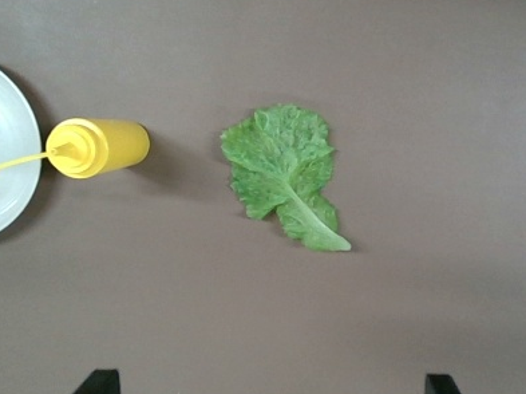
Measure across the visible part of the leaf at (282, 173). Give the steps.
Actual size: about 13.8 cm
Endpoints: (271, 107), (293, 238)
Size in the image = sqrt((293 - 271)^2 + (238 - 107)^2) = 133 px
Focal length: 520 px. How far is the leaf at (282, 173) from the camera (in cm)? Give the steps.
Distance = focal length * actual size / size in the image = 520 * 13.8 / 133 = 54.0 cm
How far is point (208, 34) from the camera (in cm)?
53.6
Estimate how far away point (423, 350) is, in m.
0.588
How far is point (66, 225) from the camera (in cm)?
55.5
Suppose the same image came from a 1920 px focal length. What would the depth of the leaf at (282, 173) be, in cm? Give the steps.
Distance = focal length * actual size / size in the image = 1920 * 13.8 / 133 = 199.2 cm
